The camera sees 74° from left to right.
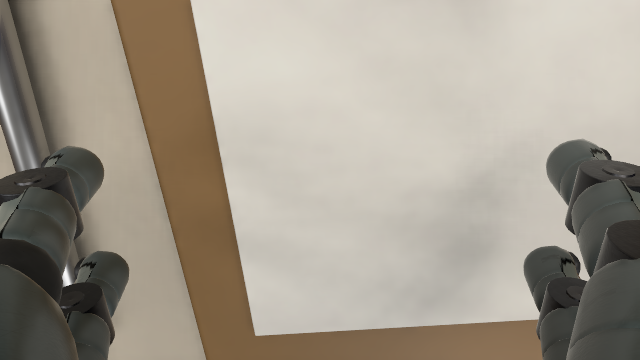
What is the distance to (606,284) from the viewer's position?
0.217ft

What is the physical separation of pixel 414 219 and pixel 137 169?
0.121 meters

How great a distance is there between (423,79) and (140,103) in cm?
10.9

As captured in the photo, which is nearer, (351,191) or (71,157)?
(71,157)

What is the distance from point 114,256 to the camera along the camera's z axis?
14.1 centimetres

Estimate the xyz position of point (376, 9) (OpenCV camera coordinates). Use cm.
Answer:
(2.0, -5.9, 14.8)

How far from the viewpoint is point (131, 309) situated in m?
0.215

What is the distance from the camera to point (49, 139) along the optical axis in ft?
0.580

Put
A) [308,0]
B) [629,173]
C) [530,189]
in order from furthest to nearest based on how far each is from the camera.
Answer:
[530,189], [308,0], [629,173]

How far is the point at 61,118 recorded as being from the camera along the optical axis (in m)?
0.173

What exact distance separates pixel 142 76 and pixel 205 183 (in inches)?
1.91

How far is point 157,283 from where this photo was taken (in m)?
0.208

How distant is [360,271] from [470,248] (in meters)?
0.050

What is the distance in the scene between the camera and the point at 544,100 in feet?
0.528

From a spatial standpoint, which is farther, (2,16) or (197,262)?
(197,262)

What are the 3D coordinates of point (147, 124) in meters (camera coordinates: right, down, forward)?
(-0.069, -0.022, 0.169)

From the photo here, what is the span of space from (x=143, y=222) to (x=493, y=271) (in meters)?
0.161

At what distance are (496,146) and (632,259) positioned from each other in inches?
4.14

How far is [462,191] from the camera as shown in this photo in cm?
17.7

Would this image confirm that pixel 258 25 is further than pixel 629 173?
Yes

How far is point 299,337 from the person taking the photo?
216mm

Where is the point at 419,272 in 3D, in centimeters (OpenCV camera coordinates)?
(4.6, 4.2, 19.5)

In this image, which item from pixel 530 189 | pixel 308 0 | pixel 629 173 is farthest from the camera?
pixel 530 189
